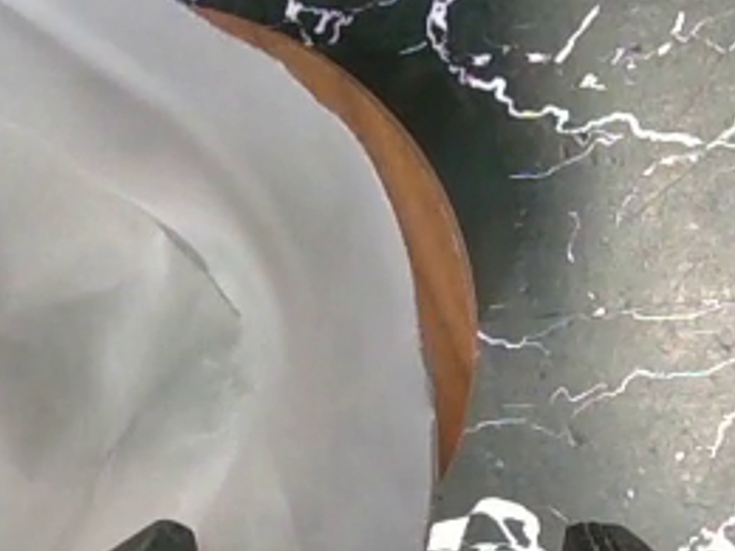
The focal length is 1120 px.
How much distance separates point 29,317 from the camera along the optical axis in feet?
0.49

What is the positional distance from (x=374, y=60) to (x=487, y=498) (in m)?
0.13

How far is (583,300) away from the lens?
12.07 inches

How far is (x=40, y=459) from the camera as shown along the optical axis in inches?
5.98

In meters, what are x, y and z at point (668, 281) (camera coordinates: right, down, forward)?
(0.082, 0.002, 0.302)

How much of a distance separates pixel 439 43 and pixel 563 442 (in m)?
0.12

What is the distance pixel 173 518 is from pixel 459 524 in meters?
0.18

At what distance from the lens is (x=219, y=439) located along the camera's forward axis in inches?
6.09

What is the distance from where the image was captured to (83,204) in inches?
5.80

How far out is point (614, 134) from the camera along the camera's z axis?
0.977 ft

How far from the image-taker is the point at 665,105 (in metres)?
0.29

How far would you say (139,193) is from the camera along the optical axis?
0.490 feet

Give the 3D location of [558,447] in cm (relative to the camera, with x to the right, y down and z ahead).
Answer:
(5.5, 5.0, 31.5)

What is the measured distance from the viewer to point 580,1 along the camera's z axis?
294 millimetres

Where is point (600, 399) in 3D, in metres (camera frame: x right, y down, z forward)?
(0.066, 0.035, 0.310)
